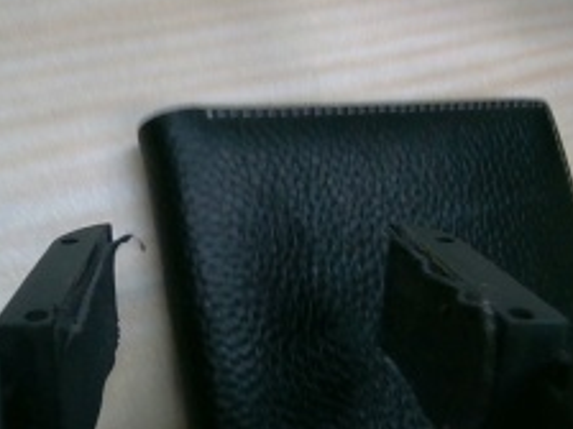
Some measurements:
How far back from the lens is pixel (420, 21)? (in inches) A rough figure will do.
Looks like 7 inches.
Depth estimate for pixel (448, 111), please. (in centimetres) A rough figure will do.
Roughly 16 centimetres.
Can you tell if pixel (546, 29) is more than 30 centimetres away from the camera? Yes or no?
No.
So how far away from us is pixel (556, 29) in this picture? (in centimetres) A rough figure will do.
Its depth is about 20 centimetres.
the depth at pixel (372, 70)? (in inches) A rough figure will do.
The depth is 6 inches.
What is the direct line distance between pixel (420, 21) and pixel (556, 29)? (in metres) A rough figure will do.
That's roughly 0.05 metres.
